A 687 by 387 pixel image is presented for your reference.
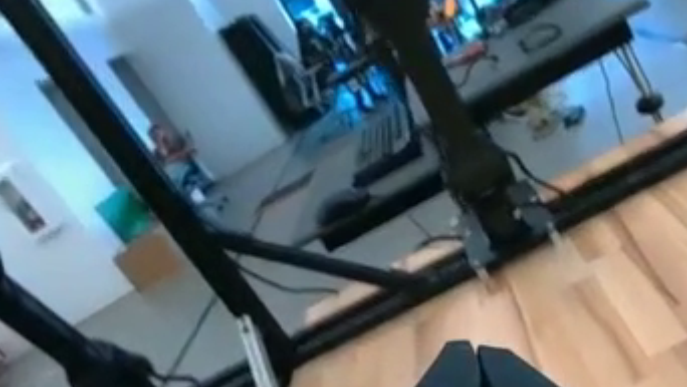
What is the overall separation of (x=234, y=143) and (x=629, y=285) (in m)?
6.227

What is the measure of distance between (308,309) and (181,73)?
5.825 m

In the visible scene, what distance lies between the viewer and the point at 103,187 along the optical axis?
618.7 cm

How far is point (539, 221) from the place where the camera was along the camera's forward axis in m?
0.847

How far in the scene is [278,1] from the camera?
6440 mm

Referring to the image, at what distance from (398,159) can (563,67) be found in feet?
1.190

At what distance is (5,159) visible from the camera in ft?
18.441

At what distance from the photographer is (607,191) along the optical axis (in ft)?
2.747

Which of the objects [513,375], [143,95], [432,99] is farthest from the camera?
[143,95]

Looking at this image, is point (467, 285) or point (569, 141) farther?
point (569, 141)

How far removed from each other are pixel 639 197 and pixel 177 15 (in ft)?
20.207

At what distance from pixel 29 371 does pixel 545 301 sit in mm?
5582

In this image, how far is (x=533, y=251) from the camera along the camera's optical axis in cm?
83.4

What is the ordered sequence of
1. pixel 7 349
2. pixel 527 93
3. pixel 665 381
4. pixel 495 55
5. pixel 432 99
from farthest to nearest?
pixel 7 349 → pixel 495 55 → pixel 527 93 → pixel 432 99 → pixel 665 381

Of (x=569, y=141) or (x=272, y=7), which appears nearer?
(x=569, y=141)

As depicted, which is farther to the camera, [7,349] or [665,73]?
[7,349]

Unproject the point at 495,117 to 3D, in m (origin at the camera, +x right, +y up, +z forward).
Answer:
(0.277, 0.137, 1.173)

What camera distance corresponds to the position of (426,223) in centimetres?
115.1

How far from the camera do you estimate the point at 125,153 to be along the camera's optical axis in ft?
2.752

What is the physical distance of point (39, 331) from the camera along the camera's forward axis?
90.1cm

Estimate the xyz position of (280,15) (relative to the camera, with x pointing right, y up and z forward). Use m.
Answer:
(-0.582, 1.712, 6.587)

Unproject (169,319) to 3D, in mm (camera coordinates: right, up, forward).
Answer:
(-1228, -914, 4763)

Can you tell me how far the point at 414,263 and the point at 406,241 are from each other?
12.3cm
